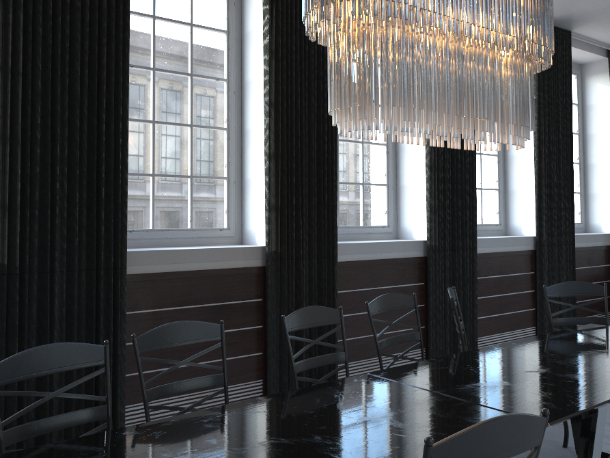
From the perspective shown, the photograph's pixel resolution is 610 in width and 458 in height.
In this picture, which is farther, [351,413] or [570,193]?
[570,193]

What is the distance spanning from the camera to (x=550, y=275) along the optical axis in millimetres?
5855

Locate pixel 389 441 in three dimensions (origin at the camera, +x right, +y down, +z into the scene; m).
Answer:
(0.26, 0.65, 1.89)

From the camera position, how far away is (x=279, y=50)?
396 cm

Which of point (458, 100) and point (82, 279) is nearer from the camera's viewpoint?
point (458, 100)

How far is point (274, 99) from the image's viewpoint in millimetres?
3985

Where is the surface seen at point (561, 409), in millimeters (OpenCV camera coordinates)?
(917, 643, 2187)

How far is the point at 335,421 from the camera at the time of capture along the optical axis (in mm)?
2090

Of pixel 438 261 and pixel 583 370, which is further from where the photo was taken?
pixel 438 261

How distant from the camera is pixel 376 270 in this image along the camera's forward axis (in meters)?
4.60

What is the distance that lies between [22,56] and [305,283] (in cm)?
218

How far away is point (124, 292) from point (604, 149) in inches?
226

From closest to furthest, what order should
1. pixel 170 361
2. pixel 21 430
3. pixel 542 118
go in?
pixel 21 430 → pixel 170 361 → pixel 542 118

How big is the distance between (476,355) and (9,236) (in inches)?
94.9

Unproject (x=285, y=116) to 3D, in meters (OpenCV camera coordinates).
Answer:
(-0.13, -0.75, 3.99)

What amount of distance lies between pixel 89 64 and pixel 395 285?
8.92ft

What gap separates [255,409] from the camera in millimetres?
2230

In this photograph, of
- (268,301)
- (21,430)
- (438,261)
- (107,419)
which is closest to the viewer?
(21,430)

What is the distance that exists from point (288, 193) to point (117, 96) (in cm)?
125

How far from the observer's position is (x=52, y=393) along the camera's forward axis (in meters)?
2.14

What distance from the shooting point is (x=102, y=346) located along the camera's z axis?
7.41 feet

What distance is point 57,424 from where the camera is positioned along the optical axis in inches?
84.0

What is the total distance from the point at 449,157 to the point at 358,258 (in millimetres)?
1261
